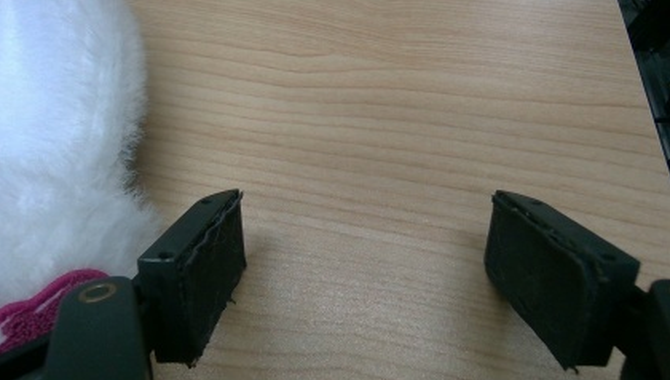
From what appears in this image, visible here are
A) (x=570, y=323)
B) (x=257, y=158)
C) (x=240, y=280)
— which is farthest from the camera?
(x=257, y=158)

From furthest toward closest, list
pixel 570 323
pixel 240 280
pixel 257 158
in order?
pixel 257 158 → pixel 240 280 → pixel 570 323

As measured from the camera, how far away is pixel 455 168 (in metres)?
0.118

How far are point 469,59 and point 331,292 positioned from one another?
0.368ft

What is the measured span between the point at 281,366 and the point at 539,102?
0.424 ft

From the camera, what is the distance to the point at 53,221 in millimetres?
95

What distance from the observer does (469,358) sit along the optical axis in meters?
0.089

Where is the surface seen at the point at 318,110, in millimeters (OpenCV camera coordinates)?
(-6, -30, 131)

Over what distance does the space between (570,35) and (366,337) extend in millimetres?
156

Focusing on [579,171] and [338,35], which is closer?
[579,171]

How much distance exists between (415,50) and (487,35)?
34 mm

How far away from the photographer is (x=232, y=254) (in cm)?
8.1

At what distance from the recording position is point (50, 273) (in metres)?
0.091

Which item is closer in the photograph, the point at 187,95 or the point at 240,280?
the point at 240,280

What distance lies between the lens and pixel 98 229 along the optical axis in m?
0.099

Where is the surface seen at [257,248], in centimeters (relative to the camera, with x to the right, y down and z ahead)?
(-2.3, 1.7, 10.4)

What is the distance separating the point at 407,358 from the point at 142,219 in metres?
0.086

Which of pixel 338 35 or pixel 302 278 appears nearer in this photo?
pixel 302 278

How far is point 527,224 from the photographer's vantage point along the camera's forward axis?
7.2 centimetres

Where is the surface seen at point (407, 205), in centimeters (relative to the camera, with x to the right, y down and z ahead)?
(2.3, 0.5, 11.1)

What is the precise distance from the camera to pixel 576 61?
14.4cm

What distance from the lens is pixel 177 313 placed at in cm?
6.0

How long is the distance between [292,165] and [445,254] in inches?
2.24
